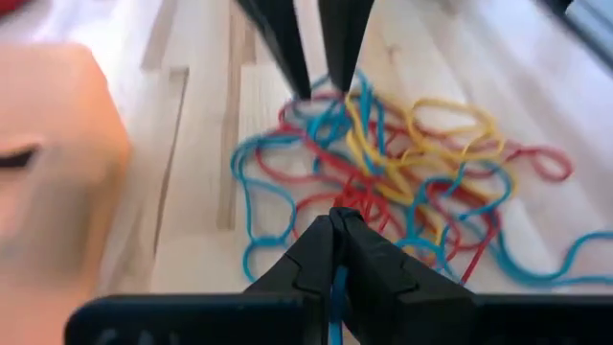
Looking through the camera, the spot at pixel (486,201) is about nineteen centimetres away.
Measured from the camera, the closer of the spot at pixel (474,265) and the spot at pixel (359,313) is the spot at pixel (359,313).
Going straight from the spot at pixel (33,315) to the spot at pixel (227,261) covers ten centimetres.
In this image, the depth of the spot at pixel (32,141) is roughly twenty-one centimetres.
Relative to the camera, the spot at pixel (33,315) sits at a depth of fifteen centimetres.
